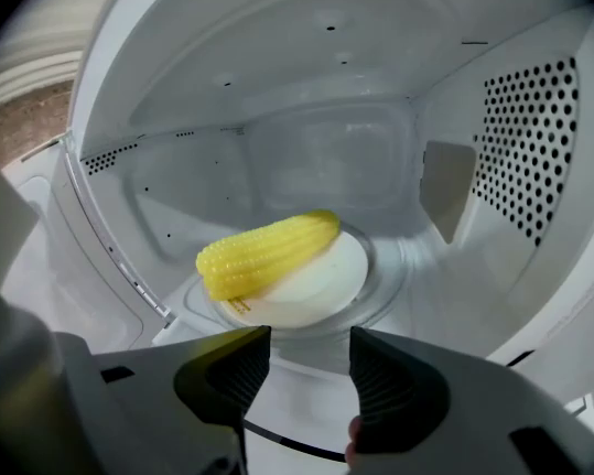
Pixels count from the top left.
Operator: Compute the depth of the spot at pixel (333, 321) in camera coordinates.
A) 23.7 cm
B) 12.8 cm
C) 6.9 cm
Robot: B
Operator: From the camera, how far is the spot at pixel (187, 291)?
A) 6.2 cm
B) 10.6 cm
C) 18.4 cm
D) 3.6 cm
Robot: C
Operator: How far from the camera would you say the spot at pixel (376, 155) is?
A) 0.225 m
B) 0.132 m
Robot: A
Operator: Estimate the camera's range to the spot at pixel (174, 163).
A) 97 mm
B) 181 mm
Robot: B
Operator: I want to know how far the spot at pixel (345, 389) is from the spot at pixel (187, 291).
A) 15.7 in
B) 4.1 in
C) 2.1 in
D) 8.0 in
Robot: D
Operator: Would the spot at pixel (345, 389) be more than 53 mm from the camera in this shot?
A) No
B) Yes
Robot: B
